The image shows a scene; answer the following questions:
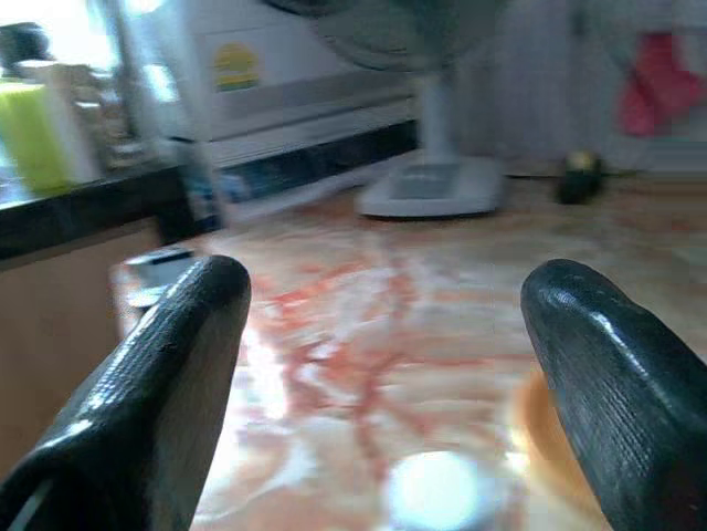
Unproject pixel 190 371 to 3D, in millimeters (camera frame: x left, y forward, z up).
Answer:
(25, 68, -17)

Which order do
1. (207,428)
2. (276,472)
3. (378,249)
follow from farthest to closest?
1. (378,249)
2. (276,472)
3. (207,428)

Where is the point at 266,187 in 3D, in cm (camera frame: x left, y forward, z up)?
(20.0, 100.9, 16.7)

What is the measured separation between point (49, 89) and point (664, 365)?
45.46 inches

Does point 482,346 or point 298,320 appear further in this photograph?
point 298,320

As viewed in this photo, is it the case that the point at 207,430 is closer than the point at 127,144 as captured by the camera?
Yes

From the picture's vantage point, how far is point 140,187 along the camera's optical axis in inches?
38.29

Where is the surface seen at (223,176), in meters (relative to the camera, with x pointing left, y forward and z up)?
(0.286, 0.972, 0.185)

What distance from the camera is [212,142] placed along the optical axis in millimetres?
950

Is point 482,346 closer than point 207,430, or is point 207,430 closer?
point 207,430

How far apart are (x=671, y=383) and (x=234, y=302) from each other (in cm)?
7.6

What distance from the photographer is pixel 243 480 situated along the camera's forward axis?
1.023 ft

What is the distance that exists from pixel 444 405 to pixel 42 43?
3.977ft

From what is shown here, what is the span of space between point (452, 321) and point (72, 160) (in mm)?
918

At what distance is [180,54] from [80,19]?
1.280ft

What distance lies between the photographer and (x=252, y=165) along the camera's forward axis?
99.4cm

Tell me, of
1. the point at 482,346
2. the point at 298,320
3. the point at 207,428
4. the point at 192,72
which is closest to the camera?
the point at 207,428

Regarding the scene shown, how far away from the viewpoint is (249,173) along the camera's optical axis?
3.254 ft

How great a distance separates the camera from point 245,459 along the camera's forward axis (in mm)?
329

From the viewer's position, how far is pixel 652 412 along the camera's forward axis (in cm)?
6.1

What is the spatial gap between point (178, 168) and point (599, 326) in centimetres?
104.8

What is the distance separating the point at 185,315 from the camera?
7.5 cm

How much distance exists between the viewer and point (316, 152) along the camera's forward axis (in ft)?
3.45
